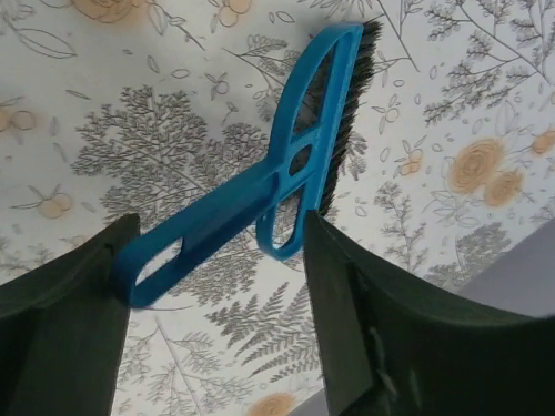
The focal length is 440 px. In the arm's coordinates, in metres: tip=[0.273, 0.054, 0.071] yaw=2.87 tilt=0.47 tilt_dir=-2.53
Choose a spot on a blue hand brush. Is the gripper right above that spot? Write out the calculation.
Blue hand brush: pixel (278, 174)
Where the gripper would land: (221, 223)
Offset right in the image ≈ 0.029 m
Offset up in the image ≈ 0.004 m
Image right, in the arm's axes = (cos(yaw), sin(yaw)) = (cos(2.87), sin(2.87)) = (-0.963, 0.268)
Image up, in the arm's axes = (-sin(yaw), cos(yaw)) = (-0.268, -0.963)
Move = offset right × image right + offset up × image up = 0.029 × (-0.963, 0.268) + 0.004 × (-0.268, -0.963) = (-0.029, 0.004) m
New position = tip + move = (0.273, 0.054) + (-0.029, 0.004) = (0.244, 0.058) m
Length of the move = √((-0.029)² + 0.004²) = 0.029 m
Lined up (within 0.02 m)? 0.029 ≥ 0.02, so no
